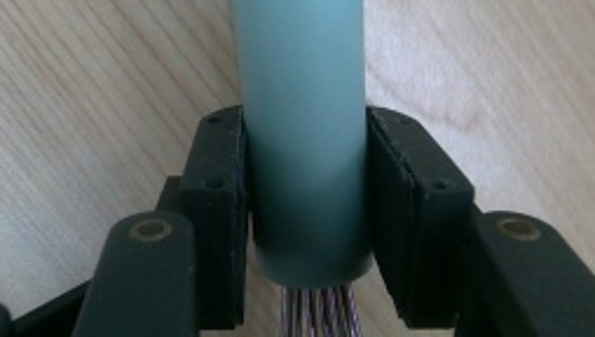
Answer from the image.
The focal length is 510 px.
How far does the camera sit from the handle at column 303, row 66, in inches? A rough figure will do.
3 in
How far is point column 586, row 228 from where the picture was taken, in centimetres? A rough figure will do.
12 cm
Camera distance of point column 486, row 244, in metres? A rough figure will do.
0.07 m
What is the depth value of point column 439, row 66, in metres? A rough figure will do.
0.11 m
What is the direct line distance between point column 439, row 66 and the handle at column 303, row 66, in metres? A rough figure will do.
0.04 m
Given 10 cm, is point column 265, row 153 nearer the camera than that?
yes
